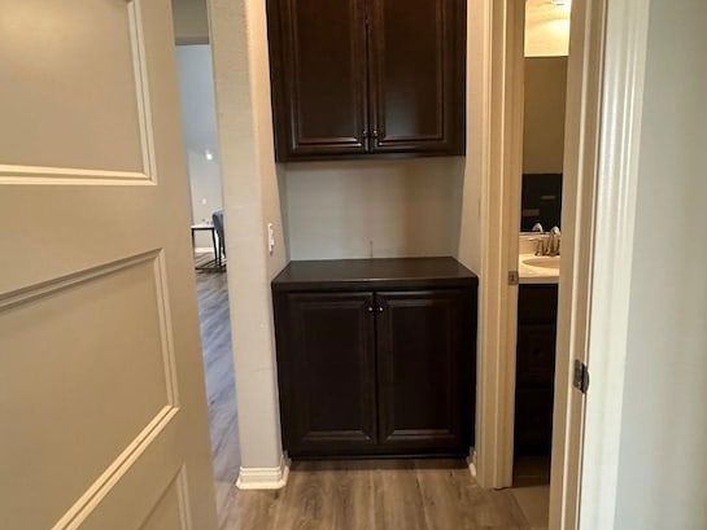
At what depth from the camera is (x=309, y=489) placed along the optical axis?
2.07 meters

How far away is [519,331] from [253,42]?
1.71 m

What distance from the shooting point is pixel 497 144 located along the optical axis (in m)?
1.76

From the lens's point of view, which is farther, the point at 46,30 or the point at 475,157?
the point at 475,157

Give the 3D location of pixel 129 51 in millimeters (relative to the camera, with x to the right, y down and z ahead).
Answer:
(-360, -344, 704)

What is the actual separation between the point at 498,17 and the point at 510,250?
0.91 meters

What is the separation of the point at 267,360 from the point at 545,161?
1.79 m

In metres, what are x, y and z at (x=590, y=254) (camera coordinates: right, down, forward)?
(0.47, -0.02, 0.87)

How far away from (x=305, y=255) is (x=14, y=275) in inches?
84.7

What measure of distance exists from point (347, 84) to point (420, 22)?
442 mm

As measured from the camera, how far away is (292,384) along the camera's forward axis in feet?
7.00

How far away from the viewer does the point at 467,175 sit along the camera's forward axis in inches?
84.1

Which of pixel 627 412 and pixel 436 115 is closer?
pixel 627 412

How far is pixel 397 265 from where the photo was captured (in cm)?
240

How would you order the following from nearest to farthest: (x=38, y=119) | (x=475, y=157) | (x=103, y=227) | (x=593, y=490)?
(x=38, y=119) < (x=103, y=227) < (x=593, y=490) < (x=475, y=157)

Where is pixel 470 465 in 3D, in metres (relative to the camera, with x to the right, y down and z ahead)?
(0.57, 0.98, 2.17)

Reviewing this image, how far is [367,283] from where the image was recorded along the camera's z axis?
205 cm

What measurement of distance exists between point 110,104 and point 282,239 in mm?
1709

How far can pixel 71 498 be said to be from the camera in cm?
55

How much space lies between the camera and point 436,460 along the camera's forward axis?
2.23m

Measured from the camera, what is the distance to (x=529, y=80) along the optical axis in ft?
7.62

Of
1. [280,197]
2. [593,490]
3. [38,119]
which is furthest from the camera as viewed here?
[280,197]
